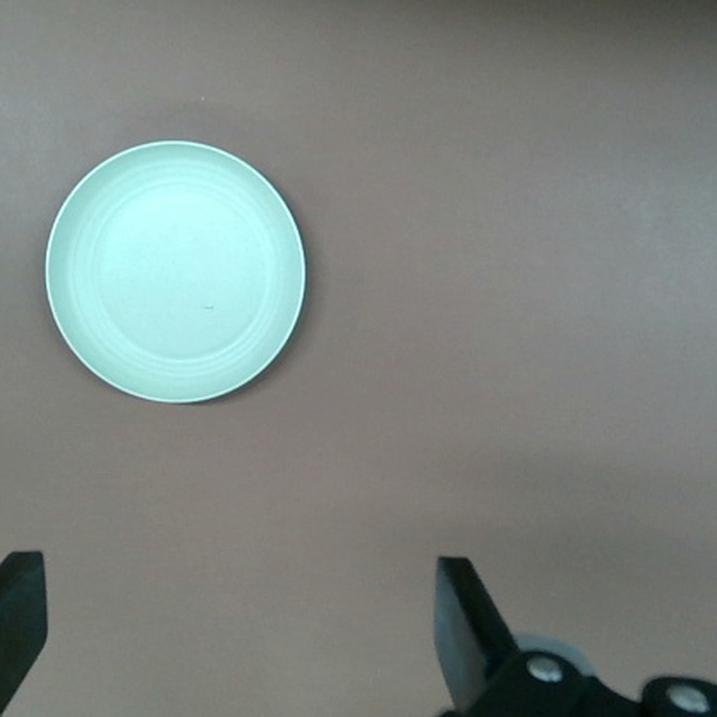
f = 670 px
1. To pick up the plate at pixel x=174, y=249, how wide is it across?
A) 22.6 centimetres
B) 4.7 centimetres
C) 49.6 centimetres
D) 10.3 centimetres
A) 22.6 centimetres
